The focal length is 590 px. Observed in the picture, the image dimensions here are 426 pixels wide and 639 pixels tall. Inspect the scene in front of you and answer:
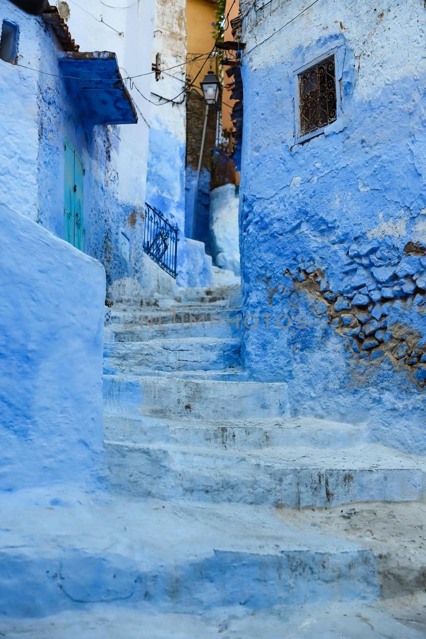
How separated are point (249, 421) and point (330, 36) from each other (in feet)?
11.6

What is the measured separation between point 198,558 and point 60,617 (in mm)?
659

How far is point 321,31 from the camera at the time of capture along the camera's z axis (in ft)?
17.7

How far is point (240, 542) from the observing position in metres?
2.95

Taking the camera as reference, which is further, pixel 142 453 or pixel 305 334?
pixel 305 334

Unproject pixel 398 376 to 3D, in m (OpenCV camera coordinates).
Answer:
(1.43, 0.44, 4.51)

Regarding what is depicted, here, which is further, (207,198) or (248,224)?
(207,198)

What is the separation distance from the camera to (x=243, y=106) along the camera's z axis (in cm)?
641

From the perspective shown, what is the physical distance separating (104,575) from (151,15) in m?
11.2

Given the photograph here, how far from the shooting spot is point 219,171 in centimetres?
1783

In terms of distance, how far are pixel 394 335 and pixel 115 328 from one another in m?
3.21

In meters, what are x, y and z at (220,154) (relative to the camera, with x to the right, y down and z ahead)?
(0.22, -5.03, 17.88)

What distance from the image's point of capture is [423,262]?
4.46m

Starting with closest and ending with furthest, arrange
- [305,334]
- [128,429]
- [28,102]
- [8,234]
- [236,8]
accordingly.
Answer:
[8,234]
[128,429]
[305,334]
[28,102]
[236,8]

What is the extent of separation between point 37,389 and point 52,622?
113 cm

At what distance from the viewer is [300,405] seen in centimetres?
509

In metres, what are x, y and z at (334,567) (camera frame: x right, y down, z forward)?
(0.62, 1.26, 2.98)

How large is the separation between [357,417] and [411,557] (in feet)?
5.42

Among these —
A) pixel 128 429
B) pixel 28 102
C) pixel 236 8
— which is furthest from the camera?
pixel 236 8

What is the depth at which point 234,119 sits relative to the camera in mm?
7250

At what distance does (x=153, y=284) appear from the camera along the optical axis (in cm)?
1084

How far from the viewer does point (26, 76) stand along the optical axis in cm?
622

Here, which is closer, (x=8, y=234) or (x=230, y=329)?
(x=8, y=234)
